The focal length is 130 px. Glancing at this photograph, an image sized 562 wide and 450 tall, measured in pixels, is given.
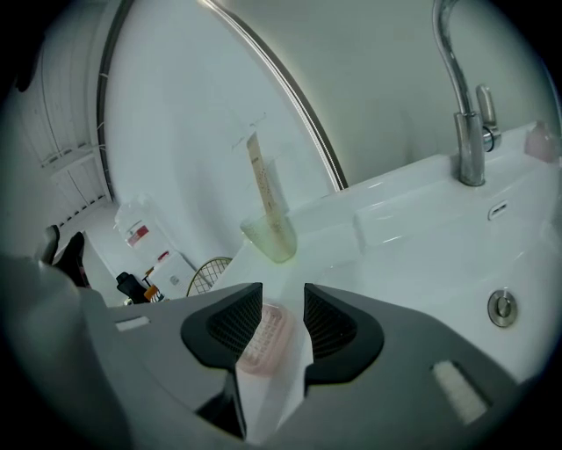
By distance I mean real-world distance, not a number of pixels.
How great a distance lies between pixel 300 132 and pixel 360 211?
180mm

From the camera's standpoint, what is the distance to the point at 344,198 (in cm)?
23.0

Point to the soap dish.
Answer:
(262,339)

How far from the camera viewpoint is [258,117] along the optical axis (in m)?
0.223

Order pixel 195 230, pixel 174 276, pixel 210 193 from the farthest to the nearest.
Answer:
1. pixel 174 276
2. pixel 195 230
3. pixel 210 193

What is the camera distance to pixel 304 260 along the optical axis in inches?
8.73

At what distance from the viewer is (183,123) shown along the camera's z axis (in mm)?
281

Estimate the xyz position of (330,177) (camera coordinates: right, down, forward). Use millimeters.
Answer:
(101, -93, 262)

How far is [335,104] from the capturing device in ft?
0.862

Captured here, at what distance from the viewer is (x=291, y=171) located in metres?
0.264

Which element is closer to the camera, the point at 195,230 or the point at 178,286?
the point at 195,230

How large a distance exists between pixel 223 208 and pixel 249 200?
0.382 ft

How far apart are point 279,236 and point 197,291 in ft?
2.784

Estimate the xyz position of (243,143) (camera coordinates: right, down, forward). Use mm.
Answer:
(-86, -175, 265)

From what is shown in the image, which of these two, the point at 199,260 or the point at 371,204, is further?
the point at 199,260

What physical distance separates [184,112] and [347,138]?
46.0cm

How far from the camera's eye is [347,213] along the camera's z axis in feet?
0.740

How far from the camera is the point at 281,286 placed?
0.668 ft
